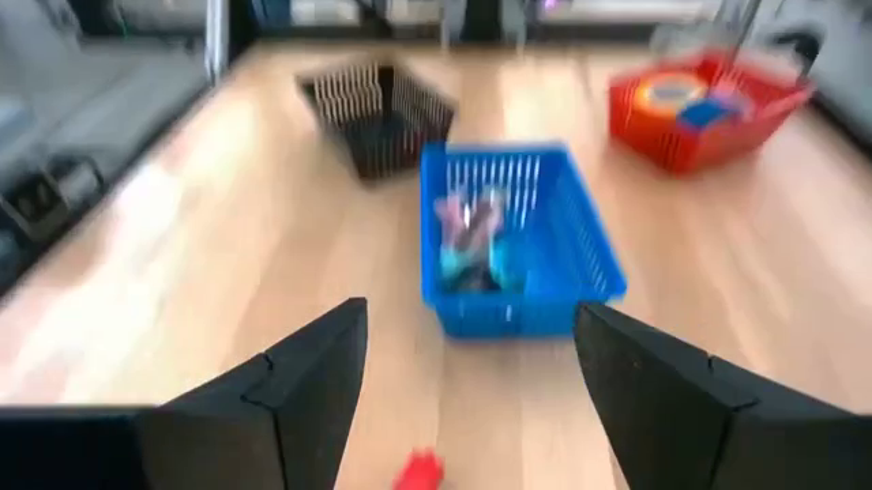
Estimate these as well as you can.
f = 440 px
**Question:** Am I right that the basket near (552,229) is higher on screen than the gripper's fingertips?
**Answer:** Yes

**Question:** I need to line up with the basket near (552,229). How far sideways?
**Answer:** Right by 8.3 centimetres

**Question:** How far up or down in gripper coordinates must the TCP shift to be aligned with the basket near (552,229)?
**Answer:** Down by 5.6 centimetres

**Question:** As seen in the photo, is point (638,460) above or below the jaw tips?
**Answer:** Below

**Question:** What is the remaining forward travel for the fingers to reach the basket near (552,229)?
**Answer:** 23.8 centimetres

